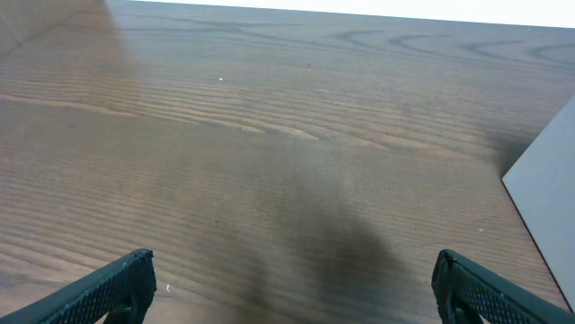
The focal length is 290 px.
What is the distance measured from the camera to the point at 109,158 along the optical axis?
303mm

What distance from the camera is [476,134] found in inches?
12.57

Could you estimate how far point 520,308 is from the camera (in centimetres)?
6.0

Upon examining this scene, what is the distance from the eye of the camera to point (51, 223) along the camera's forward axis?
0.252 m

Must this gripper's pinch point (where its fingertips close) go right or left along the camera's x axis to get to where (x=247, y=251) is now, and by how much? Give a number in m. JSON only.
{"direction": "left", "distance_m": 0.033}

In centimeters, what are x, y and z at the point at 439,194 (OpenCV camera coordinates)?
(13.7, 3.0, 26.6)

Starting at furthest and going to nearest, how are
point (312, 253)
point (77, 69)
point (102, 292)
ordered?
point (77, 69)
point (312, 253)
point (102, 292)

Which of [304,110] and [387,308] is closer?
[387,308]

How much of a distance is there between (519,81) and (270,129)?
341 mm

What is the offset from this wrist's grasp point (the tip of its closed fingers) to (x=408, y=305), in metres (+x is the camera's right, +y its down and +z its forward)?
(0.084, 0.067, 0.108)

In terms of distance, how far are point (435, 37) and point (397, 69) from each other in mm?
129

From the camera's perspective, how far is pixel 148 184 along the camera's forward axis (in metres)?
0.280

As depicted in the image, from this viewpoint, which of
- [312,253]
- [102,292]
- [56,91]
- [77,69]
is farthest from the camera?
[77,69]

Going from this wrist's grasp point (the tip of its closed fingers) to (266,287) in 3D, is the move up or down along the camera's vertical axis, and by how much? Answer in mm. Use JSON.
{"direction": "down", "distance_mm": 58}

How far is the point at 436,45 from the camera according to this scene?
45.6 cm

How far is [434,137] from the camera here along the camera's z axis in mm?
317

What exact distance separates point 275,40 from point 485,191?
36.7 centimetres

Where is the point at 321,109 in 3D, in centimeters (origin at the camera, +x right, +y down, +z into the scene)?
(3.8, -6.4, 35.1)

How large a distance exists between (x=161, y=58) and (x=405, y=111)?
0.358 meters

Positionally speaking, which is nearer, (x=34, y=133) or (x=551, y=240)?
(x=551, y=240)

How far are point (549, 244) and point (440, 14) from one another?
44.1cm

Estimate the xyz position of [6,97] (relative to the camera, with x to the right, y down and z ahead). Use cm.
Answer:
(-37.1, -8.5, 37.9)

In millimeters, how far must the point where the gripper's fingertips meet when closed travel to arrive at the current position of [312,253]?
142

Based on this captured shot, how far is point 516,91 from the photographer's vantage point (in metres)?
0.372

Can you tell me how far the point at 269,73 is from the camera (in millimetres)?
407

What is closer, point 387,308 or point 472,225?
point 387,308

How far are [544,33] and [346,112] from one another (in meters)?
0.404
